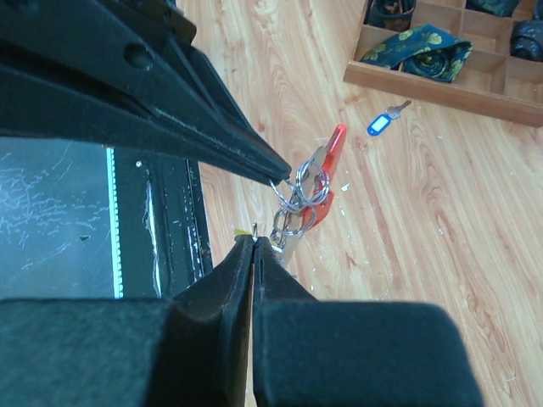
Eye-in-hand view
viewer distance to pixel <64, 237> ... 0.506 m
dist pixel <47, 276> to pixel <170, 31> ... 0.484 m
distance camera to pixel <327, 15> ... 0.646 m
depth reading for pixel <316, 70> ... 0.604 m
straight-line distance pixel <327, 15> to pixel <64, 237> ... 0.621 m
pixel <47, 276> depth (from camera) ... 0.488 m
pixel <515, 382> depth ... 0.439 m
